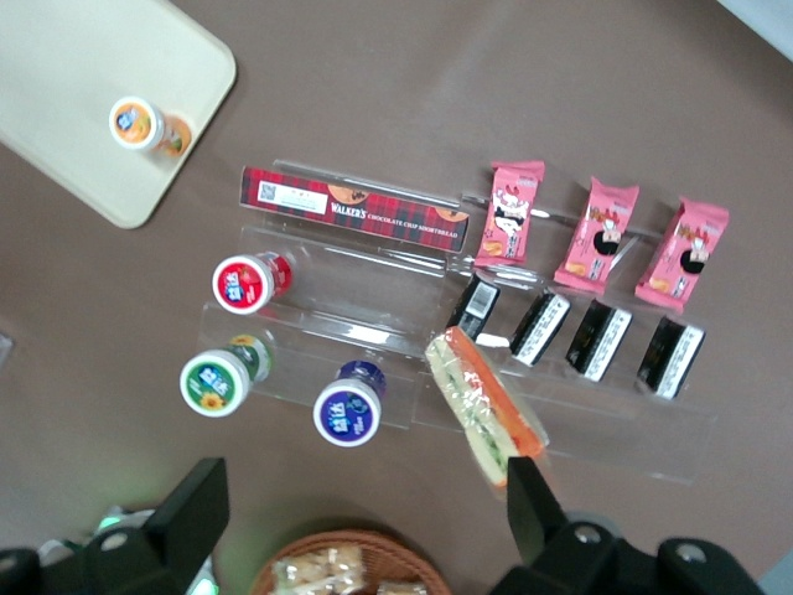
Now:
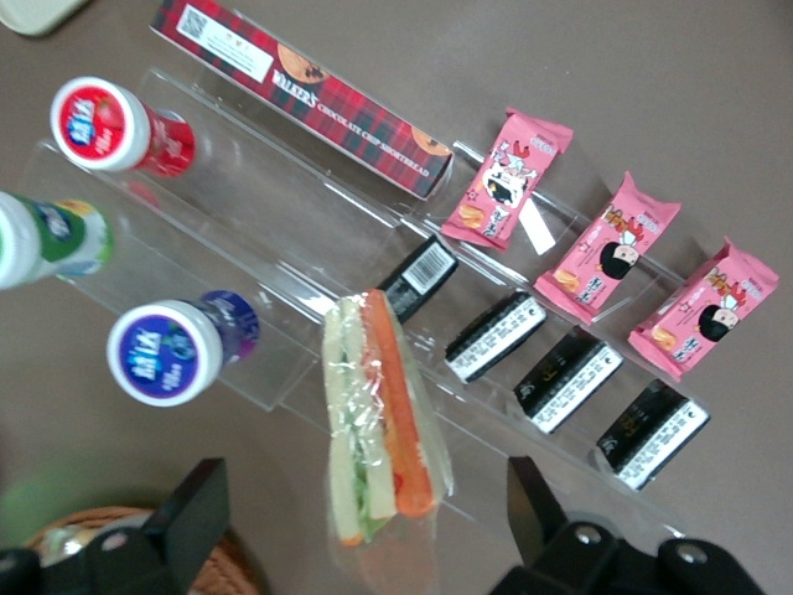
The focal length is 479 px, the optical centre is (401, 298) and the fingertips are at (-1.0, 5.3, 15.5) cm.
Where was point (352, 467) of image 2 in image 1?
[485, 442]
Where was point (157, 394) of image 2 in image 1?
[353, 439]
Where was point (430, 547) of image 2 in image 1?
[549, 472]
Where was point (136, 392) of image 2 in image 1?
[339, 441]
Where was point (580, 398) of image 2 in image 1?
[612, 350]
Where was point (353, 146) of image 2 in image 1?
[400, 234]
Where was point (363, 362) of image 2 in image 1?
[465, 377]
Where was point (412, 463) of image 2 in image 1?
[520, 427]
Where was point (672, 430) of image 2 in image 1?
[682, 351]
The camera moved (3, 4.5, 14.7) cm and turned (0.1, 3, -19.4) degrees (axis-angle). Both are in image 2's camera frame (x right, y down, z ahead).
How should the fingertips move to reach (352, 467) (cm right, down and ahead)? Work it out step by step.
In image 1: (485, 442)
Lens distortion: small
Without the rotation = (485, 442) rotated by (-0.1, -3, 19.4) degrees = (408, 458)
Shift in x = 408 - 352 = 56 px
Pixels from centre = 408 - 401 = 7 px
Depth = (focal length * move right - pixels from centre * move ahead) / shift = (479 * 3 - 7 * 14.7) / 56 = (1437 - 102.9) / 56 = 1334.1 / 56 = 23.8 cm
Right of the camera = (x - centre x) * depth / focal length = (352 - 401) * 23.8 / 479 = -2.4 cm
Down from the camera = (y - centre y) * depth / focal length = (467 - 298) * 23.8 / 479 = 8.4 cm
Offset = (right, down, depth) - fingertips = (-2.4, 8.4, 23.8) - (-1.0, 5.3, 15.5) = (-1.4, 3.1, 8.3) cm
Between the fingers? no
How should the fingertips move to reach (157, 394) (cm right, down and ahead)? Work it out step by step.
In image 1: (353, 439)
Lens distortion: small
Without the rotation = (353, 439) rotated by (-0.1, -3, 19.4) degrees = (283, 413)
Shift in x = 283 - 157 = 126 px
Pixels from centre = 283 - 401 = -118 px
Depth = (focal length * move right - pixels from centre * move ahead) / shift = (479 * 3 - (-118) * 14.7) / 126 = (1437 - (-1734.6)) / 126 = 3171.6 / 126 = 25.2 cm
Right of the camera: about -13.0 cm
Down from the camera: about 5.1 cm
Offset = (right, down, depth) - fingertips = (-13.0, 5.1, 25.2) - (-1.0, 5.3, 15.5) = (-12.0, -0.2, 9.7) cm
Between the fingers? no
